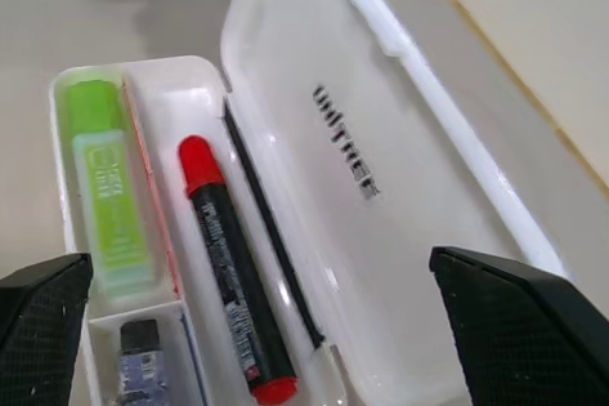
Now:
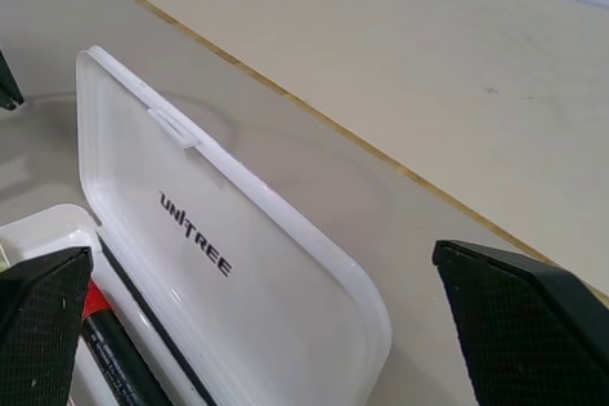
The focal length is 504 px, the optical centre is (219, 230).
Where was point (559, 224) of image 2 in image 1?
out of view
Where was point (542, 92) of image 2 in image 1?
out of view
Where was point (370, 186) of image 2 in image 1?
[510, 133]
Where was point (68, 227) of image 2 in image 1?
[194, 81]
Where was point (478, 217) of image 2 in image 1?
out of view
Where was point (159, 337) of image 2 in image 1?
[263, 226]
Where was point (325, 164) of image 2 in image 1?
[469, 92]
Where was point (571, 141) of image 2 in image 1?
out of view
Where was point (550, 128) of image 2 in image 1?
out of view
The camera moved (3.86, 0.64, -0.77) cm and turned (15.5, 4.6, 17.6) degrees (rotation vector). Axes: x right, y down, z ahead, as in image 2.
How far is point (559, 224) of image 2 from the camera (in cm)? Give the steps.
Same point in image 1: out of view, so can't triangulate
Depth ≈ 29.4 cm
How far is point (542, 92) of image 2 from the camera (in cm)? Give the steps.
Same point in image 1: out of view, so can't triangulate
Depth ≈ 42.8 cm
